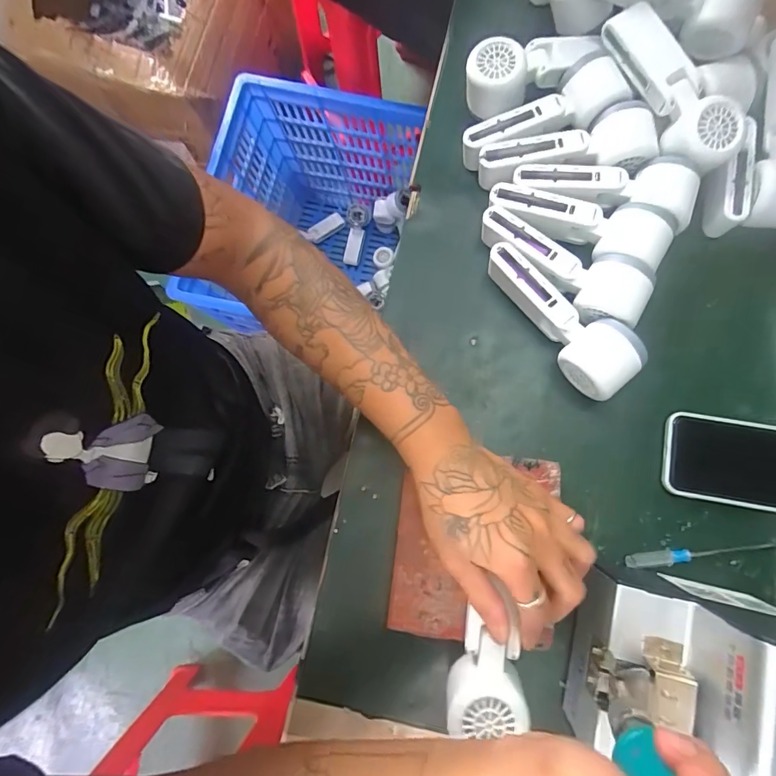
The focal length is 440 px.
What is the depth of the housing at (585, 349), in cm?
39.6
